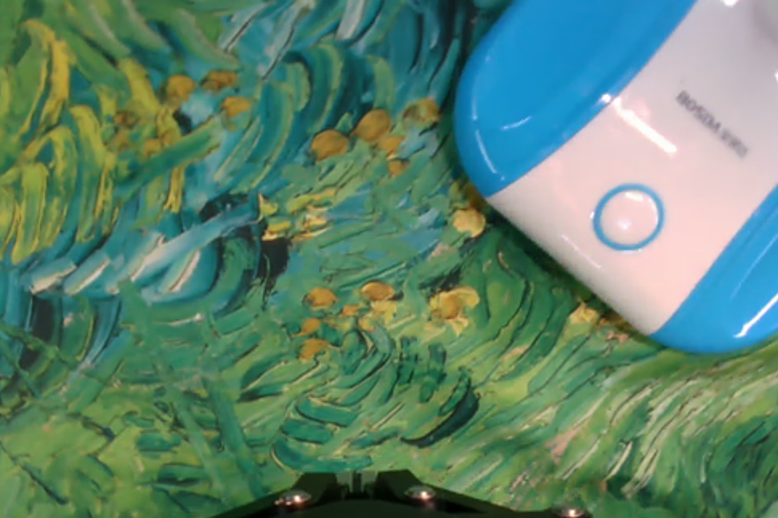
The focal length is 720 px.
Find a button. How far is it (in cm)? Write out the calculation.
Pixel: (629, 210)
Edge pixels: (594, 217), (661, 217)
Size in the image = 661 - 594 = 67 px
Actual size ≈ 2.6 cm
Distance = focal length * actual size / size in the image = 720 * 2.6 / 67 = 27.9 cm
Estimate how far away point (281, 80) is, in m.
0.31
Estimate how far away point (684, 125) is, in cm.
28.3
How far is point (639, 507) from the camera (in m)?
0.34
